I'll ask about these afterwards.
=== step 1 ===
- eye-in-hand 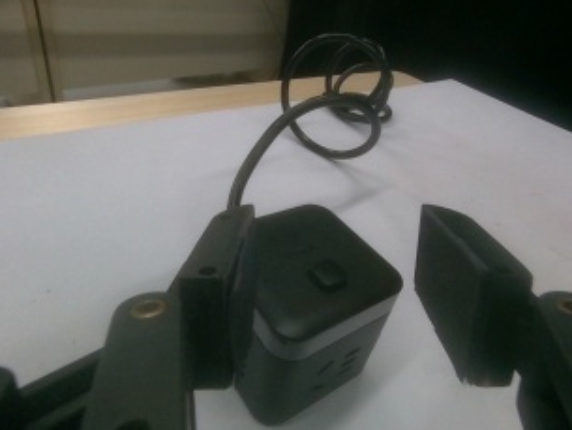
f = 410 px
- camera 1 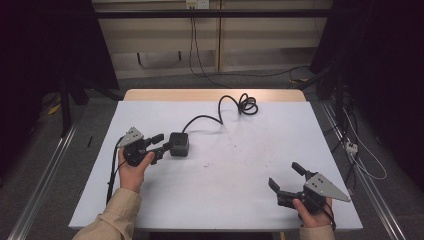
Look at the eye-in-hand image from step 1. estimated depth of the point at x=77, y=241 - 22.3 cm
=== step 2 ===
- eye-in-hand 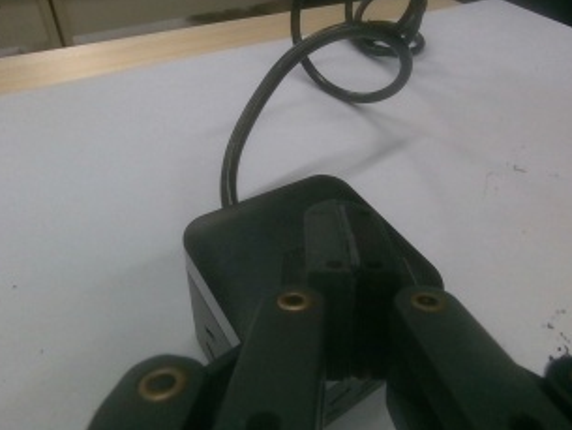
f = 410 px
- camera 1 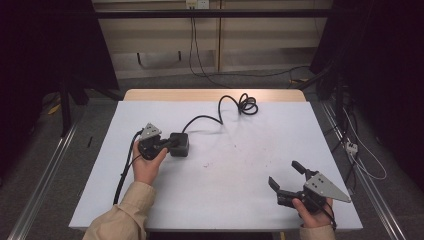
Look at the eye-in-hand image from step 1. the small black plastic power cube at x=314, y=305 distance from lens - 13.7 cm
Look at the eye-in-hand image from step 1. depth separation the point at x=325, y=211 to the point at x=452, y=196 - 14.8 cm
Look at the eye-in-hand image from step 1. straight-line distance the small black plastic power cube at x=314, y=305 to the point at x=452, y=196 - 23.5 cm
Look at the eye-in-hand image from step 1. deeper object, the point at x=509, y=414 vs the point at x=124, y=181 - the point at x=124, y=181
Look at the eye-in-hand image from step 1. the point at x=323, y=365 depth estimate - 15.0 cm
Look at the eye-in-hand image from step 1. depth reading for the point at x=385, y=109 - 45.1 cm
